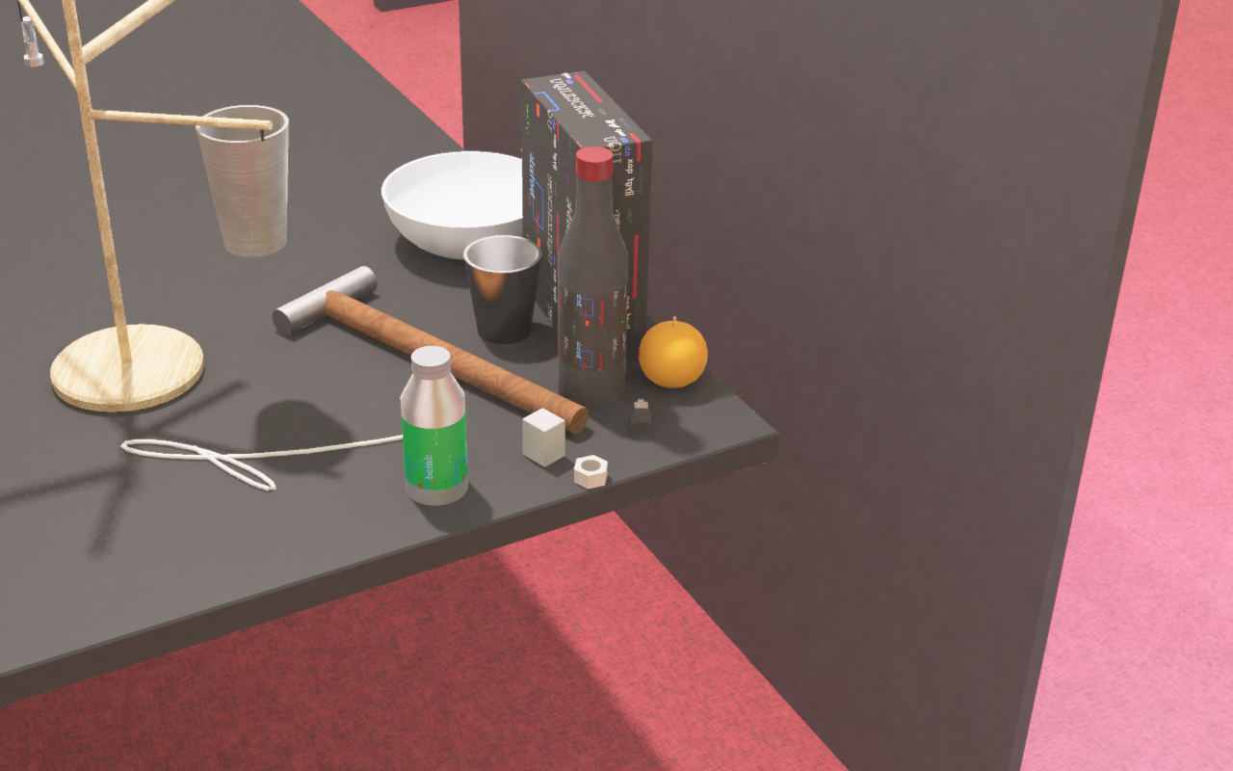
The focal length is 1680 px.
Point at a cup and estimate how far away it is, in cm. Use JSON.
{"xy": [249, 179], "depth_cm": 135.5}
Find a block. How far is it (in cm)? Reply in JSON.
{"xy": [543, 437], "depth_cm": 138.9}
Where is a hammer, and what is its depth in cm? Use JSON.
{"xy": [409, 338], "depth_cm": 153.2}
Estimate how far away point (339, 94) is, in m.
2.05
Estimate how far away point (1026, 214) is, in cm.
163.7
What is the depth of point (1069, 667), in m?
2.41
